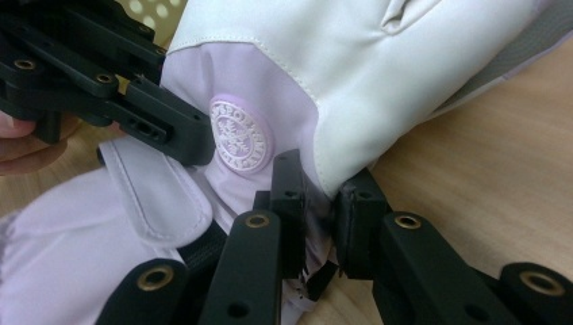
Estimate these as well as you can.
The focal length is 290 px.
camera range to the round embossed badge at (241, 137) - 3.9 inches
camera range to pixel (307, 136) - 3.8 inches
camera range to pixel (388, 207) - 3.2 inches
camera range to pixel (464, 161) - 5.2 inches
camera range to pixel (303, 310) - 3.9 inches
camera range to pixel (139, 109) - 3.7 inches
